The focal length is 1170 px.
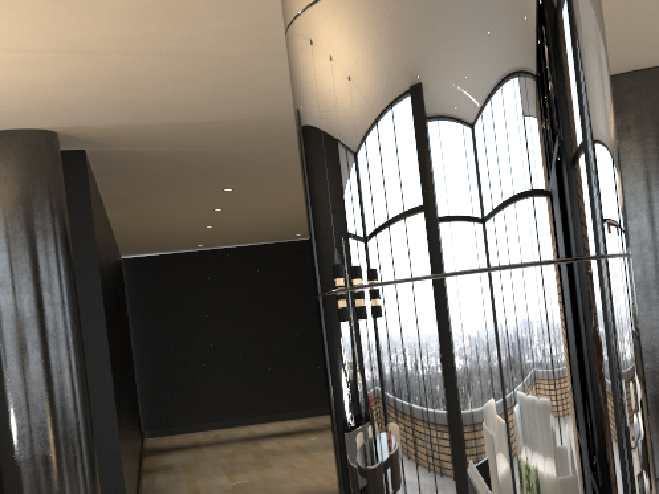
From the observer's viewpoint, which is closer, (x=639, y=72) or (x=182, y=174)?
(x=639, y=72)

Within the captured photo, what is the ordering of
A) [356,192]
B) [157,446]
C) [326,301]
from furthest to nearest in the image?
[157,446] > [326,301] > [356,192]

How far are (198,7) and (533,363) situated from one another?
304cm

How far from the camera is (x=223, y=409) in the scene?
58.1ft

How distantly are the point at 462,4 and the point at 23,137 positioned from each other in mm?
5116

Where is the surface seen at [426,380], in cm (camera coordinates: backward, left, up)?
(-222, -18, -26)

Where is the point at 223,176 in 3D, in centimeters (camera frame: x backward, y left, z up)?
(-990, 88, 58)

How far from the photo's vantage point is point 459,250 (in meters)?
2.17

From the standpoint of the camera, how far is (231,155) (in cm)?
878

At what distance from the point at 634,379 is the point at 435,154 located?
1.87 ft

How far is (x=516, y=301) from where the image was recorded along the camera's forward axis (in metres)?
2.13

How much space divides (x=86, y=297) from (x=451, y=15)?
5.83 metres

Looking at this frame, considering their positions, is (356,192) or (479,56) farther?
(356,192)

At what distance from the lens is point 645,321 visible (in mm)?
7143

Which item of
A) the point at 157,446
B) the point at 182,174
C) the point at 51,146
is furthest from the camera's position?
the point at 157,446

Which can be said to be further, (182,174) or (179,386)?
(179,386)

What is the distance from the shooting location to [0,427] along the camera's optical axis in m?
6.83

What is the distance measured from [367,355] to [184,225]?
11.6 m

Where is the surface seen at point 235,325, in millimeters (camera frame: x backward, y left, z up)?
(-17825, 1427, -1196)

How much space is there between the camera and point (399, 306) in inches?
88.9

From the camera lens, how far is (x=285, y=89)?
21.6ft

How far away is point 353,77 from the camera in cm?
233

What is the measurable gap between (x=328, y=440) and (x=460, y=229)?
1214 cm
